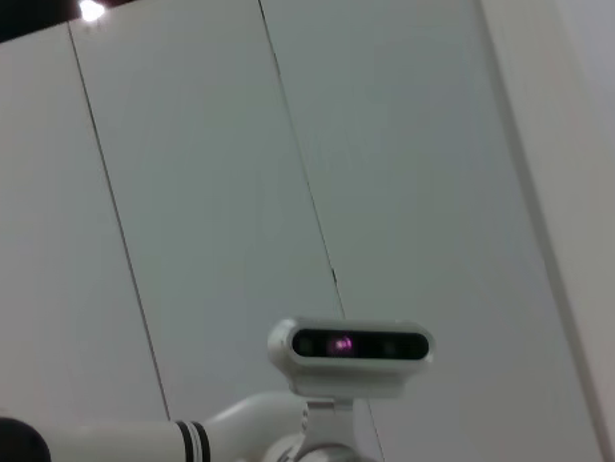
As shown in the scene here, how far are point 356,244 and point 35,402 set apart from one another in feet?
1.910

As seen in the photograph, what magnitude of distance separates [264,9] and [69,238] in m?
0.490

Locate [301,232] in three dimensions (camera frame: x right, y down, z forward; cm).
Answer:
(-1.0, 0.2, 127.9)

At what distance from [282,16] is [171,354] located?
0.575 metres

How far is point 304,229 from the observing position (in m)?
1.278

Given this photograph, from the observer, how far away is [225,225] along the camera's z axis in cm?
129.1

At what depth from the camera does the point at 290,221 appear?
1282mm

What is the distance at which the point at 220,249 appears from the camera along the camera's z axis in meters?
1.289

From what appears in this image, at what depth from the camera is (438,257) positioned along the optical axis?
1242 millimetres

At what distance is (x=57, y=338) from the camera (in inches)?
51.79

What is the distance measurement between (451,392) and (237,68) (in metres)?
0.614

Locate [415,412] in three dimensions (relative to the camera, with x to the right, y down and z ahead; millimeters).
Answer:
(166, 277, 1235)

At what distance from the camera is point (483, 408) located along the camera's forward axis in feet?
3.998

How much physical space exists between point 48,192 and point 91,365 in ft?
0.963

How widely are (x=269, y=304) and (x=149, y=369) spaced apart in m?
0.223

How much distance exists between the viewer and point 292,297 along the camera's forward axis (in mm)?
1271

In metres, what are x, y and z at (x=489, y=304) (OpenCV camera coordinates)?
(0.274, 0.111, 1.222)

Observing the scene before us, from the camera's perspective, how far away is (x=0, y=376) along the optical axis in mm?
1321
